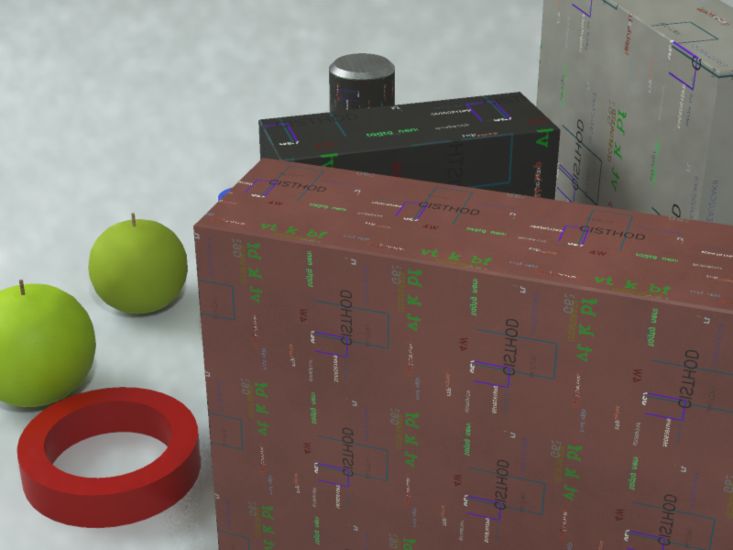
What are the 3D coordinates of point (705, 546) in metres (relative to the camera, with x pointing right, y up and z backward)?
(0.112, -0.090, -0.414)

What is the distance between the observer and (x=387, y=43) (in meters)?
1.445

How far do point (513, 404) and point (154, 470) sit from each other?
1.183 feet

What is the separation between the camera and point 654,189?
66.4 centimetres

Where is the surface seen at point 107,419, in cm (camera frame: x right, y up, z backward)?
(-16.4, -9.1, -78.9)

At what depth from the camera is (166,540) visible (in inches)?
27.80

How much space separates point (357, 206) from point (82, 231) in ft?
2.123

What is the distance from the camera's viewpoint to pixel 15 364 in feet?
2.540

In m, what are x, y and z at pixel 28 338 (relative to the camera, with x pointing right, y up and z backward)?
(-0.210, -0.040, -0.775)

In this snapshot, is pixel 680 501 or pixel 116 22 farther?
pixel 116 22

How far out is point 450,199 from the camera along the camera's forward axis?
43.7 cm

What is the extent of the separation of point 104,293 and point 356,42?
0.647m

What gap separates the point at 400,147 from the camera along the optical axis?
671 mm

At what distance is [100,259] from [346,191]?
481 millimetres

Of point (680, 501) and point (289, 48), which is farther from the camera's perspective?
point (289, 48)

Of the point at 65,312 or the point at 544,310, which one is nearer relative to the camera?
the point at 544,310

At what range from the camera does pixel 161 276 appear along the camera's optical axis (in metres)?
0.888

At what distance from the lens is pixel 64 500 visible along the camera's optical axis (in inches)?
27.88

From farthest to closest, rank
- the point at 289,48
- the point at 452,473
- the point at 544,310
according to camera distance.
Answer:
the point at 289,48 → the point at 452,473 → the point at 544,310

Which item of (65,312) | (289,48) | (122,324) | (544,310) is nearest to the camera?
(544,310)

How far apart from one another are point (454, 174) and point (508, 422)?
290 mm

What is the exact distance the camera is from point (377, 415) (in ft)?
1.424

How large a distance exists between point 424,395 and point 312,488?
66 mm
